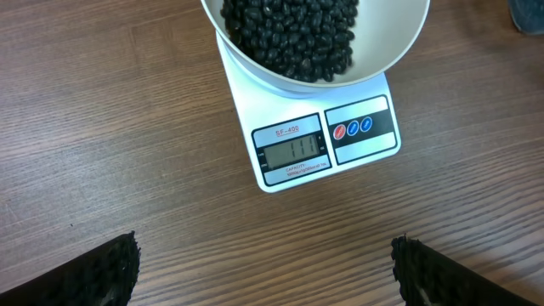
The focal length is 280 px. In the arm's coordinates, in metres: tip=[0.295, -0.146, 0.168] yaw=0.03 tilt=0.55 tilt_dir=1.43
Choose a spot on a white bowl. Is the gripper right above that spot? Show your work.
White bowl: pixel (389, 19)
Going straight down, the gripper lands at: (252, 202)
Offset right in the picture ≈ 0.108 m
Offset up in the picture ≈ 0.157 m
Picture right, in the arm's axes = (cos(yaw), sin(yaw)) = (cos(0.03), sin(0.03)) = (1.000, 0.030)
Picture up, in the arm's axes = (-sin(yaw), cos(yaw)) = (-0.030, 1.000)
Move = offset right × picture right + offset up × picture up = 0.108 × (1.000, 0.030) + 0.157 × (-0.030, 1.000) = (0.103, 0.160) m
New position = tip + move = (0.295, -0.146) + (0.103, 0.160) = (0.398, 0.014) m
Length of the move = √(0.103² + 0.160²) = 0.190 m
Lined up (within 0.02 m)? 0.190 ≥ 0.02, so no
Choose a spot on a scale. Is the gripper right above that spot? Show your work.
Scale: pixel (316, 134)
Going straight down, the gripper lands at: (252, 202)
Offset right in the picture ≈ 0.059 m
Offset up in the picture ≈ 0.066 m
Picture right, in the arm's axes = (cos(yaw), sin(yaw)) = (cos(0.03), sin(0.03)) = (1.000, 0.030)
Picture up, in the arm's axes = (-sin(yaw), cos(yaw)) = (-0.030, 1.000)
Move = offset right × picture right + offset up × picture up = 0.059 × (1.000, 0.030) + 0.066 × (-0.030, 1.000) = (0.057, 0.068) m
New position = tip + move = (0.295, -0.146) + (0.057, 0.068) = (0.352, -0.078) m
Length of the move = √(0.057² + 0.068²) = 0.089 m
Lined up (within 0.02 m)? 0.089 ≥ 0.02, so no
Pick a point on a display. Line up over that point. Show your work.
Display: pixel (297, 149)
Going straight down, the gripper lands at: (252, 202)
Offset right in the picture ≈ 0.042 m
Offset up in the picture ≈ 0.053 m
Picture right, in the arm's axes = (cos(yaw), sin(yaw)) = (cos(0.03), sin(0.03)) = (1.000, 0.030)
Picture up, in the arm's axes = (-sin(yaw), cos(yaw)) = (-0.030, 1.000)
Move = offset right × picture right + offset up × picture up = 0.042 × (1.000, 0.030) + 0.053 × (-0.030, 1.000) = (0.040, 0.054) m
New position = tip + move = (0.295, -0.146) + (0.040, 0.054) = (0.335, -0.092) m
Length of the move = √(0.040² + 0.054²) = 0.067 m
Lined up before moving (within 0.02 m)? 0.067 ≥ 0.02, so no
